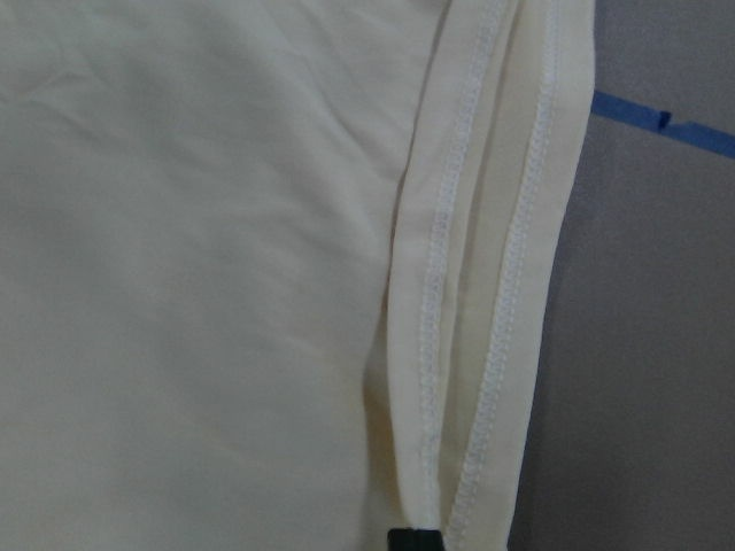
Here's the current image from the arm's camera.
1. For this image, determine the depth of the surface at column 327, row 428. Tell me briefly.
17.7cm.
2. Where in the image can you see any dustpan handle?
I'd need a view that shows the dustpan handle, and this one doesn't.
